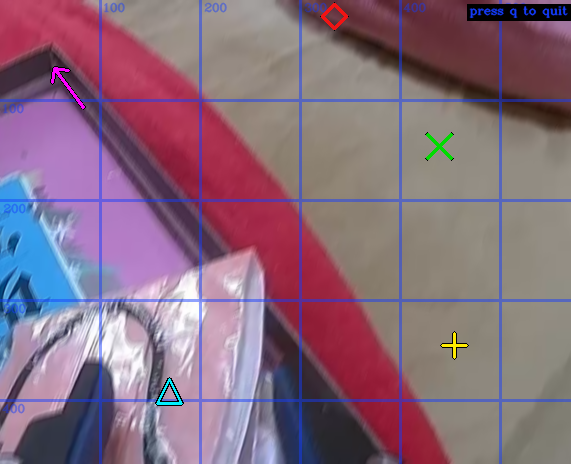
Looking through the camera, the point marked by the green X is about 0.262 meters away.
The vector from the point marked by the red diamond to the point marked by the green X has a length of 0.122 meters.
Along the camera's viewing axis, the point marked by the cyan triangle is 0.117 meters out.
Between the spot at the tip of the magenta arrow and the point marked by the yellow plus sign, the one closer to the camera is the point marked by the yellow plus sign.
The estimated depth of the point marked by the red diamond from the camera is 0.317 meters.
